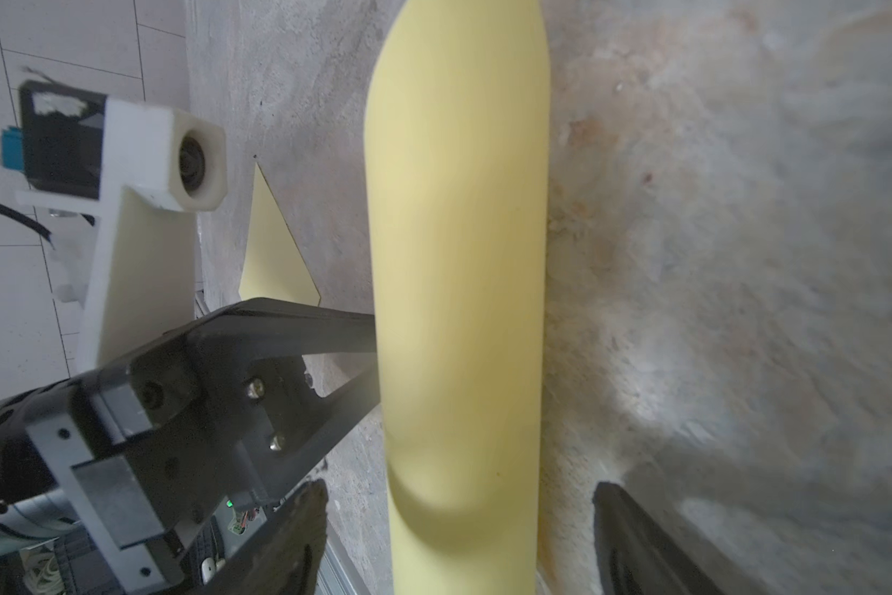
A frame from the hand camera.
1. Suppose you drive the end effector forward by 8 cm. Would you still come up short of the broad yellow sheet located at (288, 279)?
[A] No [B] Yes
B
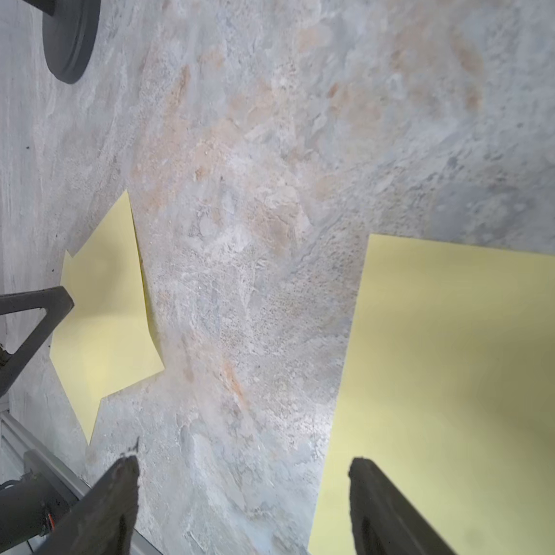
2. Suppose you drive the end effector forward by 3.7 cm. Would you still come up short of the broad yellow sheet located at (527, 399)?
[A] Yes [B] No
B
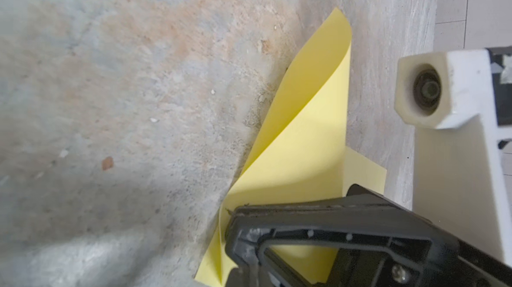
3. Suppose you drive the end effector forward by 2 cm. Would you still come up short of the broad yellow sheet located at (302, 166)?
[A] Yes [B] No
A
